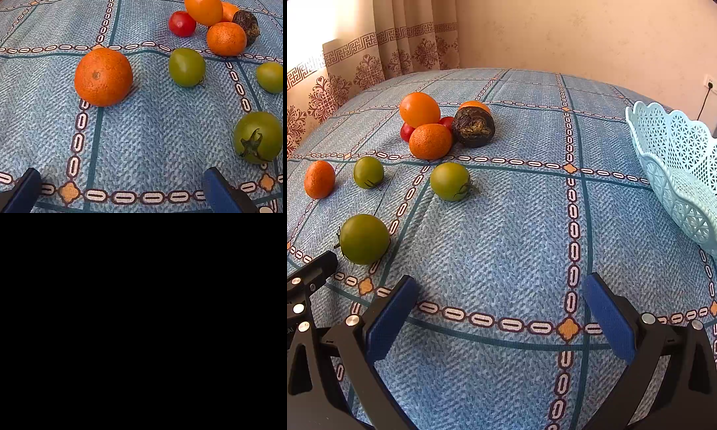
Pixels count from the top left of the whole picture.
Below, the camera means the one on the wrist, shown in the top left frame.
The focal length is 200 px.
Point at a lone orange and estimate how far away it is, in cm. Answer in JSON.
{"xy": [103, 77], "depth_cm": 12.0}
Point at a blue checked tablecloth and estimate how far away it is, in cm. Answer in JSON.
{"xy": [25, 103], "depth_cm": 14.7}
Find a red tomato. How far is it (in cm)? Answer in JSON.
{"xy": [182, 24], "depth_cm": 18.2}
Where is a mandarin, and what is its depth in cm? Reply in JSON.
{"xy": [226, 38], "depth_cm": 15.0}
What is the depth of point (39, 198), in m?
0.105
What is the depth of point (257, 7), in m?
0.245
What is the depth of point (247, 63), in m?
0.167
